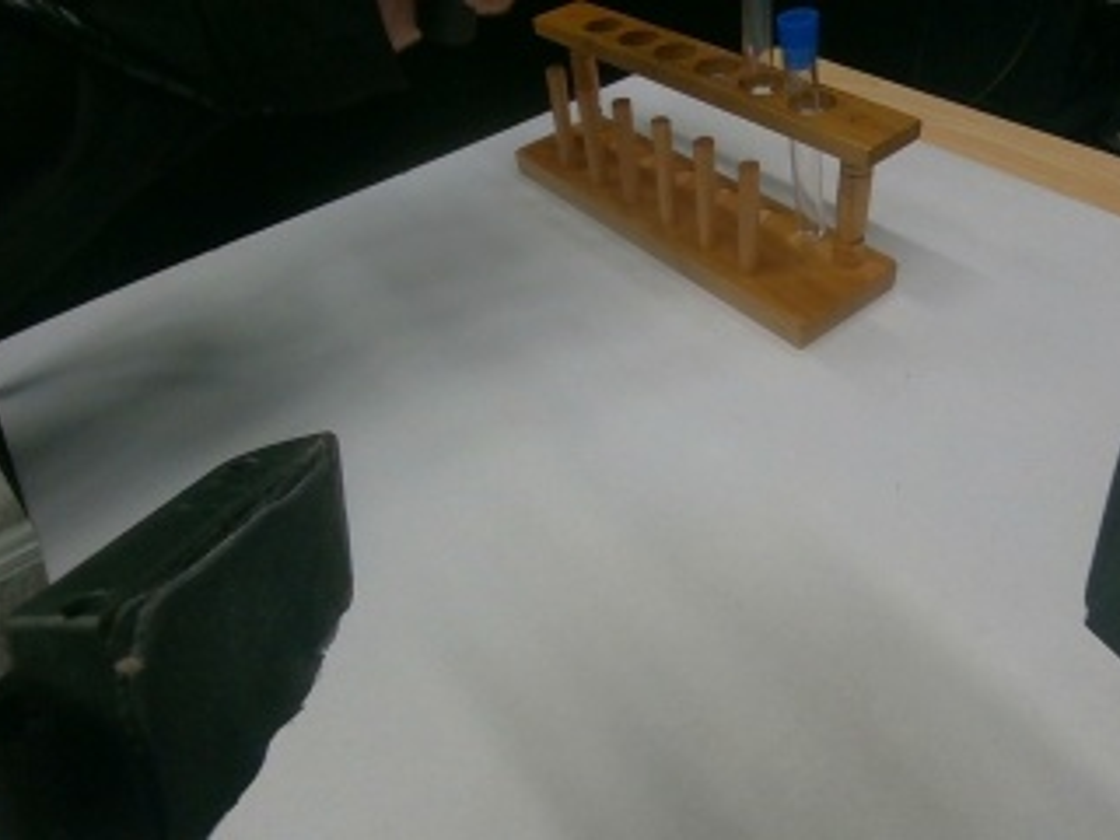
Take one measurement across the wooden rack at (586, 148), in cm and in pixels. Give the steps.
Physical size ≈ 9.7 cm
Opposite edges: (674, 264), (744, 66)
Size in pixels = sqrt((744 - 674)^2 + (264 - 66)^2) = 210 px
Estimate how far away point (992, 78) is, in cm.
137.5
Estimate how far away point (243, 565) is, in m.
0.068
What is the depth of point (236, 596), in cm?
6.7
